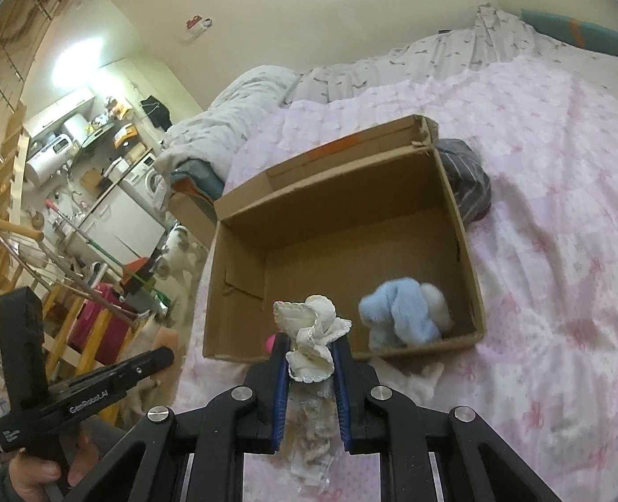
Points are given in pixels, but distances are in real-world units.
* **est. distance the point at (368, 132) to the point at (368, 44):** 1.335 m
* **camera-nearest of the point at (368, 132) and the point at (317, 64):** the point at (368, 132)
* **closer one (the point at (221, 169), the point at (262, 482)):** the point at (262, 482)
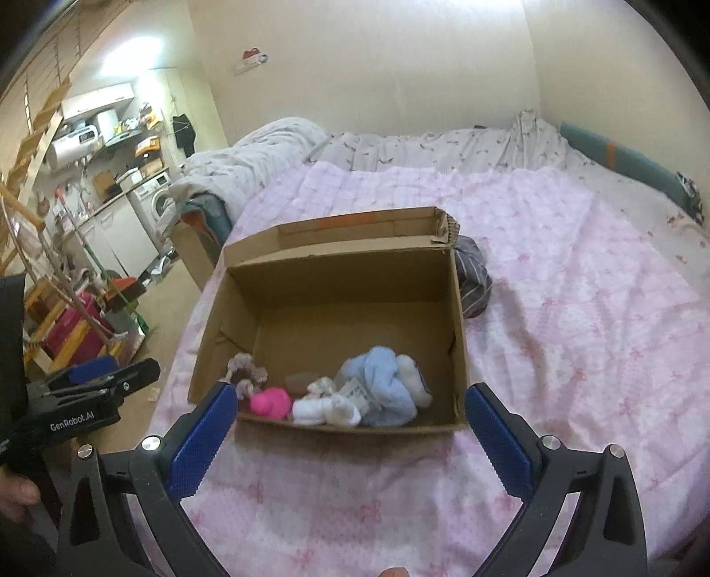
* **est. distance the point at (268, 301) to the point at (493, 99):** 1.740 m
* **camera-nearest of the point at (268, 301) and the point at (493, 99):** the point at (268, 301)
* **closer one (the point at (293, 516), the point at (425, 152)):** the point at (293, 516)
